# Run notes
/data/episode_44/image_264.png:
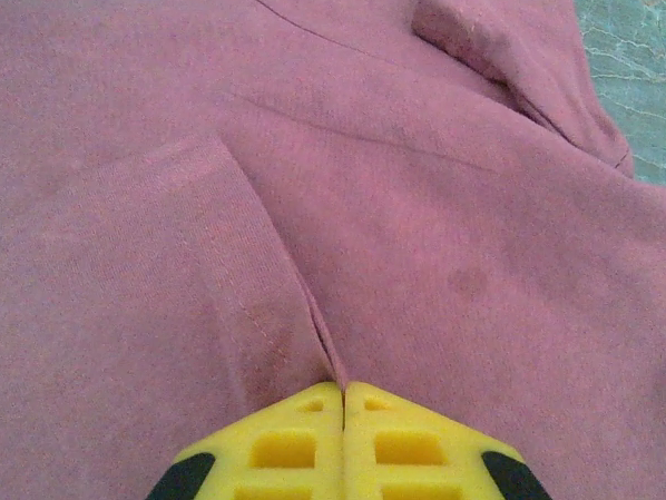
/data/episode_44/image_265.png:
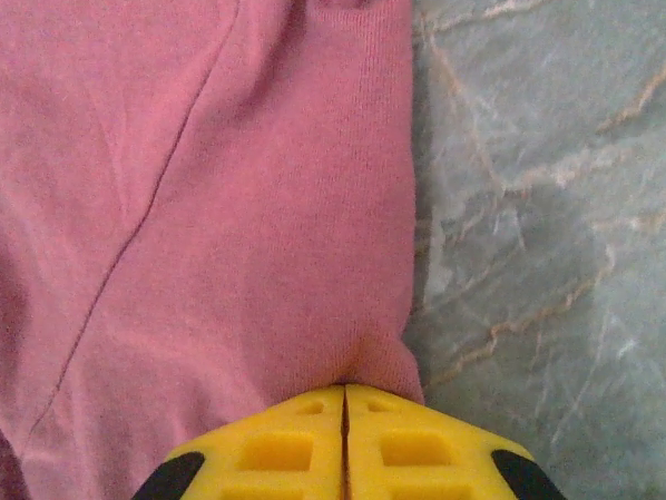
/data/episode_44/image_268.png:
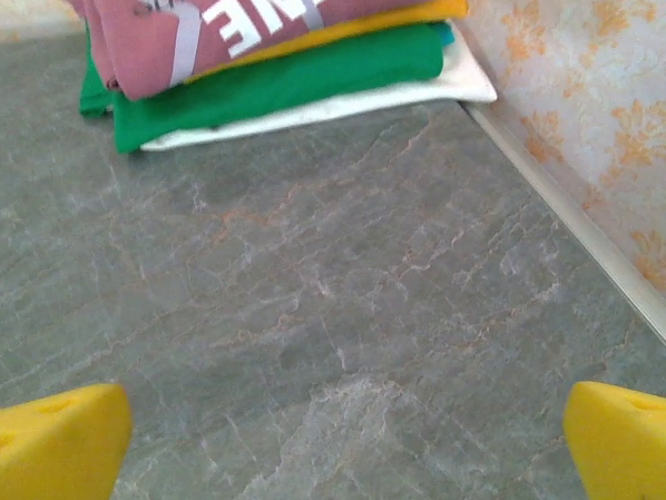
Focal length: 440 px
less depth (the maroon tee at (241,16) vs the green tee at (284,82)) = the maroon tee
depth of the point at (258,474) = 0.198 m
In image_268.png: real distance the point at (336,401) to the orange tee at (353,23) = 0.263 m
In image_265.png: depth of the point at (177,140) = 0.112 m
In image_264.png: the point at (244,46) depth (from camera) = 0.152 m
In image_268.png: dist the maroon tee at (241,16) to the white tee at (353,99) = 0.104 m
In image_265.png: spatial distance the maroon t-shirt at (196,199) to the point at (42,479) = 0.105 m
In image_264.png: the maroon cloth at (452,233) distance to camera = 0.133 m
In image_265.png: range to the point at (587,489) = 0.080 m
